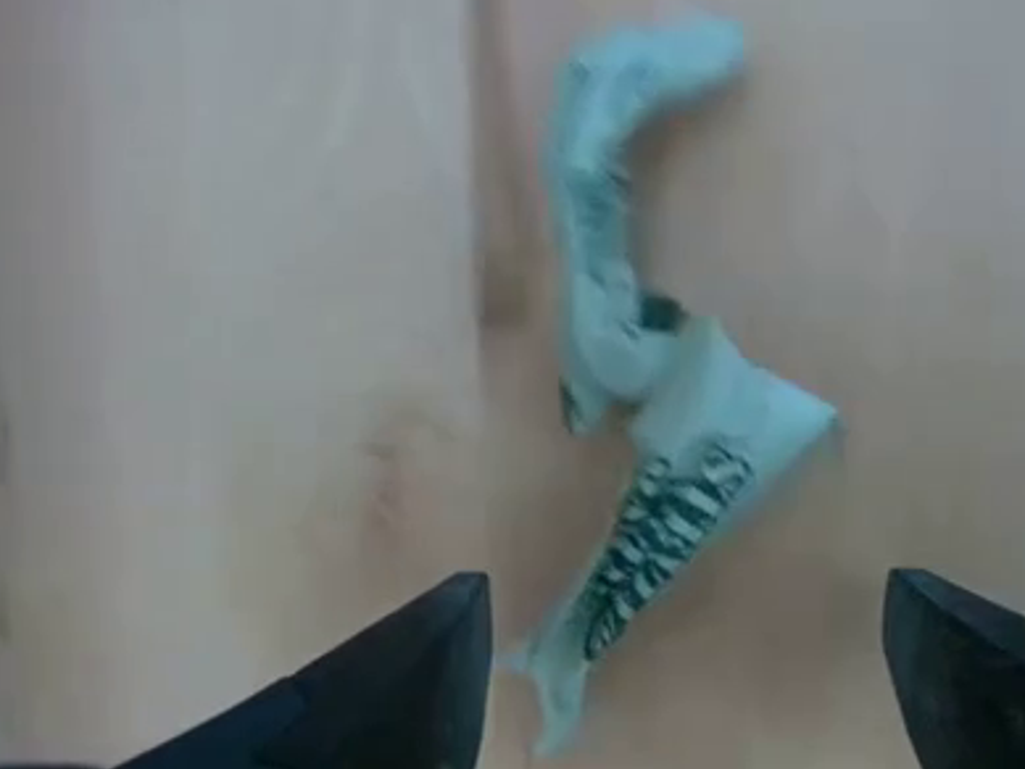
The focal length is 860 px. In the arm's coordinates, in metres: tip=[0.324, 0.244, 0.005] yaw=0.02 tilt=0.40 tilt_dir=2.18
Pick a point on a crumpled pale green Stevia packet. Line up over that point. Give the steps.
Crumpled pale green Stevia packet: pixel (652, 454)
Going straight down, the gripper lands at: (706, 599)
Error right in the image ≈ -0.006 m
Error up in the image ≈ 0.020 m
Image right, in the arm's axes = (cos(yaw), sin(yaw)) = (cos(0.02), sin(0.02)) = (1.000, 0.020)
Image up, in the arm's axes = (-sin(yaw), cos(yaw)) = (-0.020, 1.000)
Move = error right × image right + error up × image up = -0.006 × (1.000, 0.020) + 0.020 × (-0.020, 1.000) = (-0.006, 0.020) m
Goal = tip + move = (0.324, 0.244) + (-0.006, 0.020) = (0.318, 0.264) m
Distance to move = √((-0.006)² + 0.020²) = 0.021 m
Already lined up (within 0.02 m)? 0.021 ≥ 0.02, so no
